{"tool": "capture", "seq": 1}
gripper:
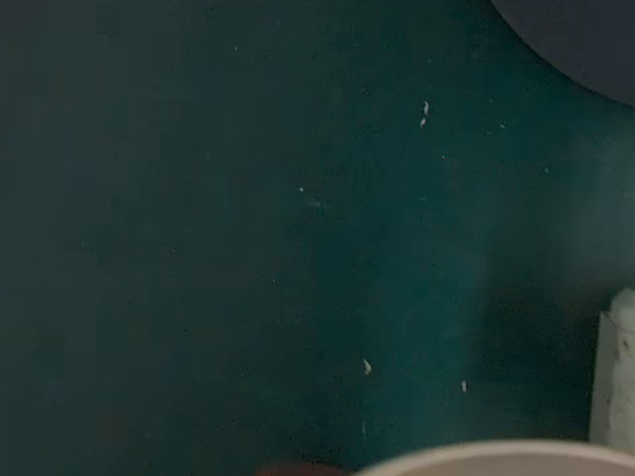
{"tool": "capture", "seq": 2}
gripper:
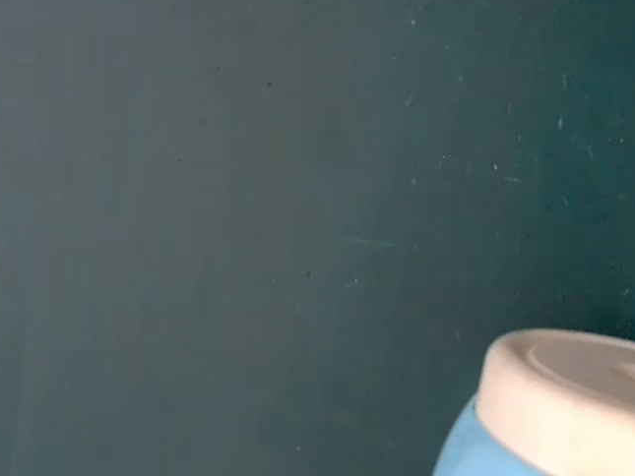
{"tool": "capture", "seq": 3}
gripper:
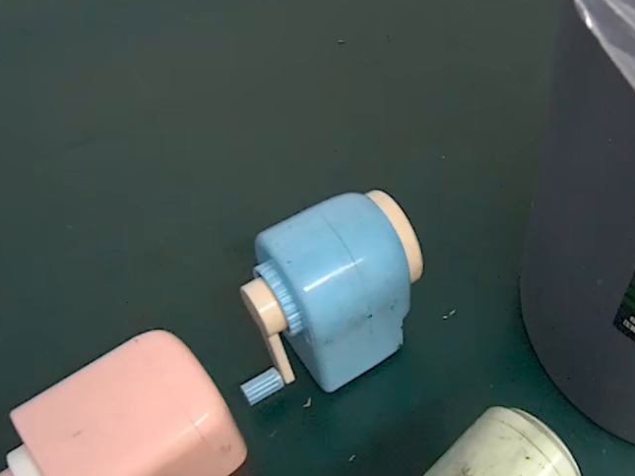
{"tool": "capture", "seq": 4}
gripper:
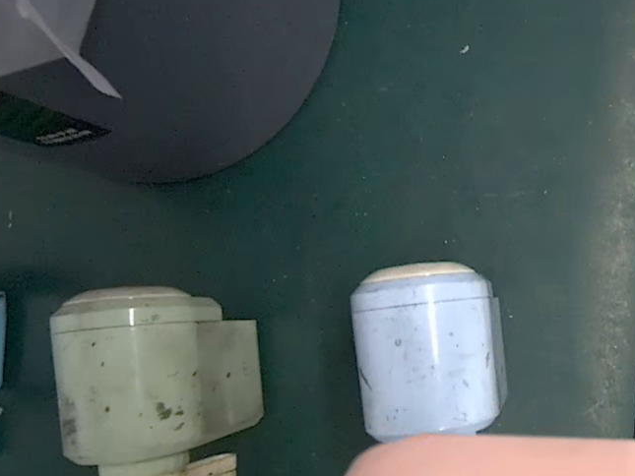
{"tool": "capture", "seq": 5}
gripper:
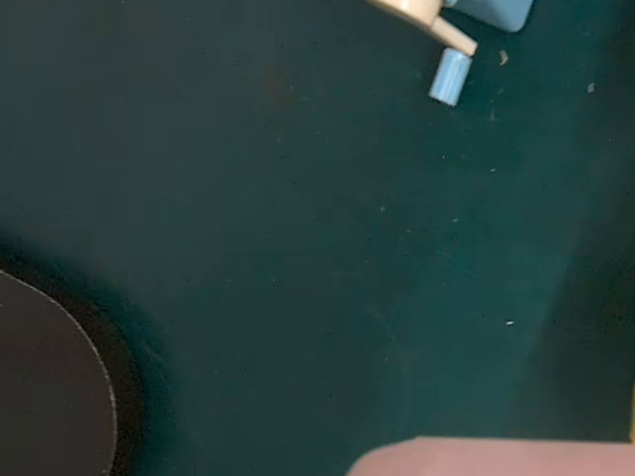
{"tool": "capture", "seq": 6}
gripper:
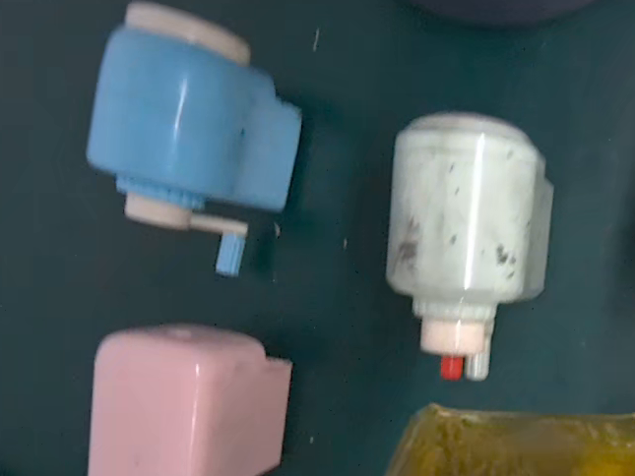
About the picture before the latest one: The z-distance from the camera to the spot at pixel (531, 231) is 10.6 inches.
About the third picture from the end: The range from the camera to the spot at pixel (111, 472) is 11.5 inches.
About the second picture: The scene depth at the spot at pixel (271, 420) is 7.8 inches.
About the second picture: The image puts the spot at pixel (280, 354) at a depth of 7.7 inches.
